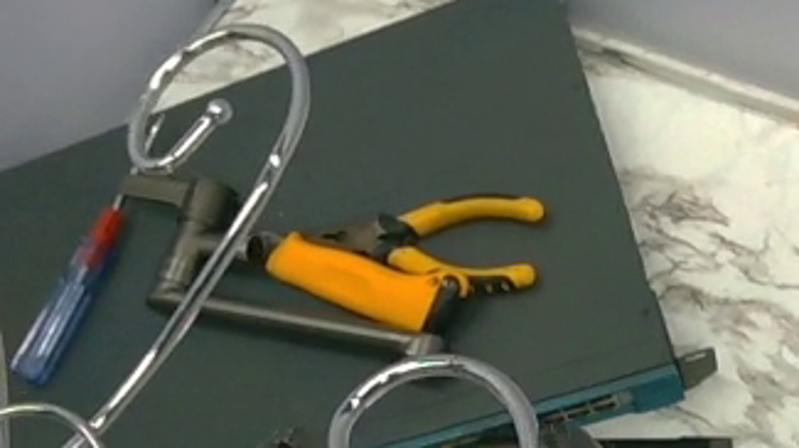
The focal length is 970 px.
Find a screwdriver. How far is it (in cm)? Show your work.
Pixel: (57, 321)
Opposite edges: (24, 380), (122, 209)
Apparent size = sqrt((122 - 24)^2 + (380 - 209)^2) = 197 px
Physical size: about 12.1 cm
Depth = focal length * physical size / apparent size = 970 * 12.1 / 197 = 59.6 cm
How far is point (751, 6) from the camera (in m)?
0.532
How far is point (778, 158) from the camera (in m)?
0.555
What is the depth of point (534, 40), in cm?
58.4
